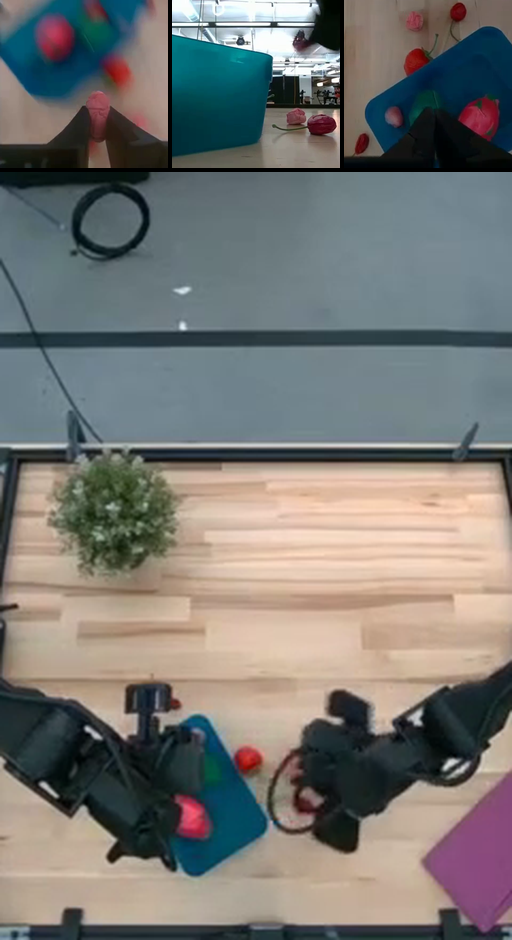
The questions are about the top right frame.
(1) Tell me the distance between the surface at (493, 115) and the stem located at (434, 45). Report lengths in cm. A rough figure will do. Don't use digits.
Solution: thirteen centimetres
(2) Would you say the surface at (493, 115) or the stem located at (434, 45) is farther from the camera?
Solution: the stem located at (434, 45)
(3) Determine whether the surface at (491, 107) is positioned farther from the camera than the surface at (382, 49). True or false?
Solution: false
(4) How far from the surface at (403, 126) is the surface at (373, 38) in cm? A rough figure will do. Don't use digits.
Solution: fifteen centimetres
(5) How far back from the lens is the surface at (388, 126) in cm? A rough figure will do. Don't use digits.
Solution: twenty-seven centimetres
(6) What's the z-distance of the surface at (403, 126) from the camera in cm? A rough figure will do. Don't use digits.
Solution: twenty-eight centimetres
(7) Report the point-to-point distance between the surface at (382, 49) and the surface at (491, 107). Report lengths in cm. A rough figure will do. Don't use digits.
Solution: eighteen centimetres
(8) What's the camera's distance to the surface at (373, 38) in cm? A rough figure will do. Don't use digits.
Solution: thirty-one centimetres
